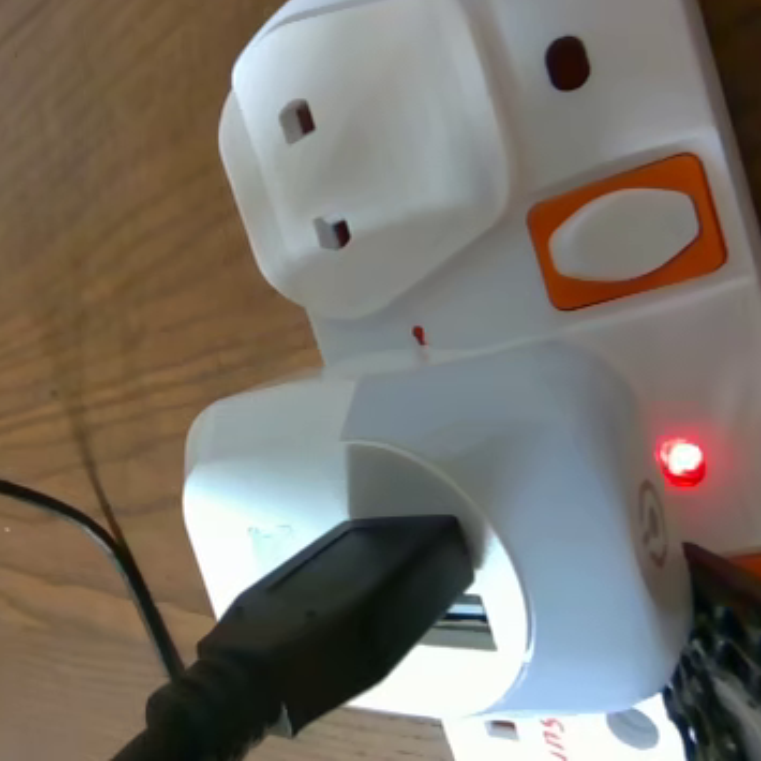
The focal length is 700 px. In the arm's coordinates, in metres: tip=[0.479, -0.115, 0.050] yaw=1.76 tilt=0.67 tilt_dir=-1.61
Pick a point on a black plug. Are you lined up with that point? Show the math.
Black plug: pixel (318, 631)
Going straight down, the gripper lands at: (467, 475)
Gap right in the image ≈ 0.022 m (measured in the arm's xy plane; from this camera angle, the point appears left of the landing spot)
Gap up in the image ≈ 0.022 m (measured in the arm's xy plane; from this camera angle, the point appears below the landing spot)
Image right, in the arm's axes = (cos(yaw), sin(yaw)) = (cos(1.76), sin(1.76)) = (-0.188, 0.982)
Image up, in the arm's axes = (-sin(yaw), cos(yaw)) = (-0.982, -0.188)
Move = gap right × image right + gap up × image up = 0.022 × (-0.188, 0.982) + 0.022 × (-0.982, -0.188) = (-0.026, 0.017) m
Target = tip + move = (0.479, -0.115) + (-0.026, 0.017) = (0.453, -0.098) m
Distance to move = √((-0.026)² + 0.017²) = 0.031 m
Lined up (within 0.02 m)? 0.031 ≥ 0.02, so no
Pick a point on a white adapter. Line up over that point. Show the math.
White adapter: pixel (481, 159)
Going straight down, the gripper lands at: (467, 475)
Gap right in the image ≈ 0.011 m
Gap up in the image ≈ 0.062 m
Image right, in the arm's axes = (cos(yaw), sin(yaw)) = (cos(1.76), sin(1.76)) = (-0.188, 0.982)
Image up, in the arm's axes = (-sin(yaw), cos(yaw)) = (-0.982, -0.188)
Move = gap right × image right + gap up × image up = 0.011 × (-0.188, 0.982) + 0.062 × (-0.982, -0.188) = (-0.063, -0.001) m
Target = tip + move = (0.479, -0.115) + (-0.063, -0.001) = (0.416, -0.116) m
Distance to move = √((-0.063)² + (-0.001)²) = 0.063 m
Lined up to begin with (within 0.02 m)? 0.063 ≥ 0.02, so no
